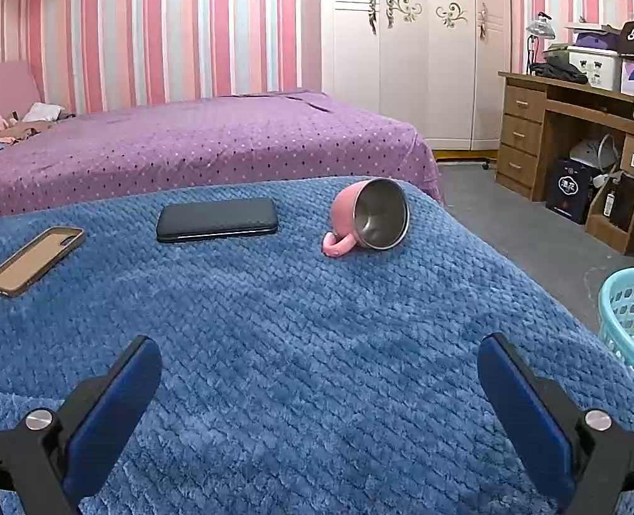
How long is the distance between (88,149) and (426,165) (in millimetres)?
1129

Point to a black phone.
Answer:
(217, 219)

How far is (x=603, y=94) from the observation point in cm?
137.0

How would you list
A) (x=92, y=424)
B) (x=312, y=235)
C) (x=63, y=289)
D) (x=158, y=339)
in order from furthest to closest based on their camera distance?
1. (x=312, y=235)
2. (x=63, y=289)
3. (x=158, y=339)
4. (x=92, y=424)

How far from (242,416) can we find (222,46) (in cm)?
296.6

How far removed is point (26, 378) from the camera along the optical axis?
0.235 m

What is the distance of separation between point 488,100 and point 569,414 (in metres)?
3.101

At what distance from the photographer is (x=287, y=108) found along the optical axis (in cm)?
160.5

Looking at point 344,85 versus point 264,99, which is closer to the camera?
point 264,99

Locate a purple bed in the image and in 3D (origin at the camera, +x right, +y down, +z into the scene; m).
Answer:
[167, 146], at (-0.450, -0.329, 1.072)

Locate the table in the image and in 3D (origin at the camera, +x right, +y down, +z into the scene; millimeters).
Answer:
(286, 366), at (-22, 79, 276)

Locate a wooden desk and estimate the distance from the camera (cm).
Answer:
(562, 133), 183.3 cm

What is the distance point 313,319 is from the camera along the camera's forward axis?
1.064ft

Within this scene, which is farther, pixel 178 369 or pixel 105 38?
pixel 105 38

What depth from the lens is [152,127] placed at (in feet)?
4.446

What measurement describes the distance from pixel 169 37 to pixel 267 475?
3052 millimetres

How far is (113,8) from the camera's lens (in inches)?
86.22

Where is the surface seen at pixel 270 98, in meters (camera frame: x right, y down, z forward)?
(-0.283, -0.962, 2.202)

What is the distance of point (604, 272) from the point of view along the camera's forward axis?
51.03 inches

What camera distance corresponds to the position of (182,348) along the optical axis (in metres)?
0.288

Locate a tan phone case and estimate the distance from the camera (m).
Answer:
[36,260], 0.388 m

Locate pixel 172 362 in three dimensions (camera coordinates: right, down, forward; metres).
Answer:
(-0.110, 0.081, 0.274)
